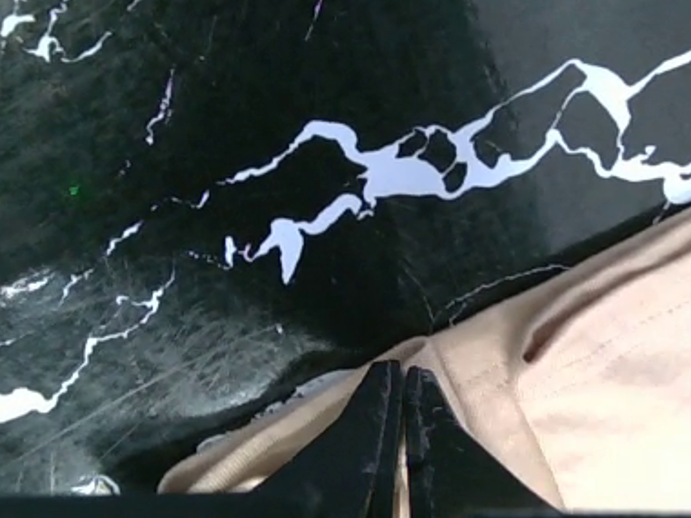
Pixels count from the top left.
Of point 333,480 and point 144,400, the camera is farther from point 144,400.
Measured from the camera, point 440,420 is 107 millimetres away.
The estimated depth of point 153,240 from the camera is 134 millimetres.
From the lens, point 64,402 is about 145 millimetres away.
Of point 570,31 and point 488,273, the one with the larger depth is point 488,273.
